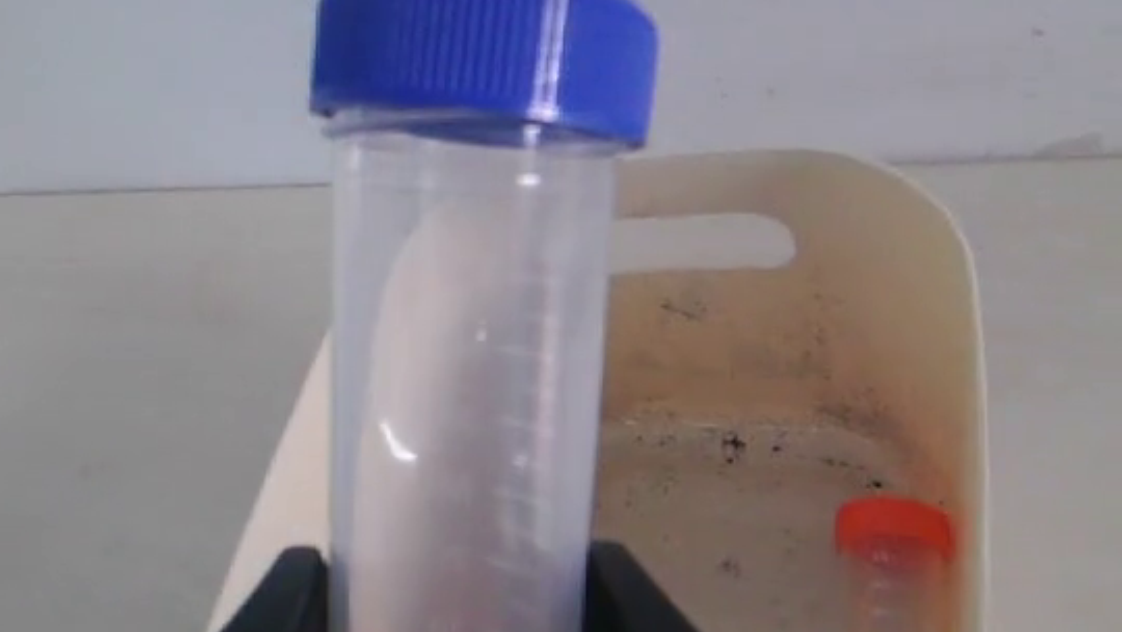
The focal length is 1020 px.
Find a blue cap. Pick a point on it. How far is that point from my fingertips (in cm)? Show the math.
Where the fingertips would meet: pixel (450, 622), depth: about 12.0 cm
Blue cap: pixel (510, 42), depth: about 8.7 cm
Forward = object depth - fingertip depth = 8.7 - 12.0 = -3.3 cm
Right of the fingertips: about 0.5 cm
Down from the fingertips: about -5.8 cm
Total distance = sqrt(forward^2 + right^2 + down^2) = sqrt((-3.3)^2 + 0.5^2 + (-5.8)^2) = 6.7 cm
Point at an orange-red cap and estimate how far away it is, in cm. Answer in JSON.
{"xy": [875, 516], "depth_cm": 34.3}
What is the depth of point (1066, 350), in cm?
36.4
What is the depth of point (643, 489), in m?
0.391
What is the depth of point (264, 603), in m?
0.099
